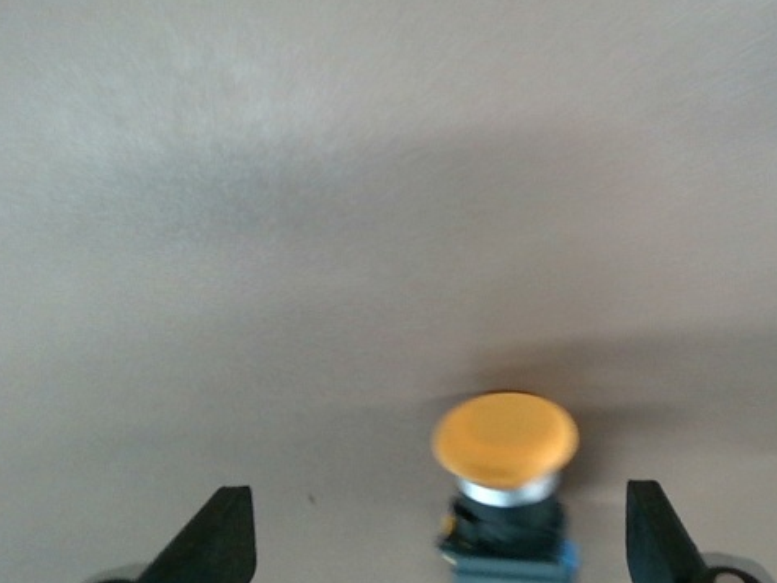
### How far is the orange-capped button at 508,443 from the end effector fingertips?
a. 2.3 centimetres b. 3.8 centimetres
a.

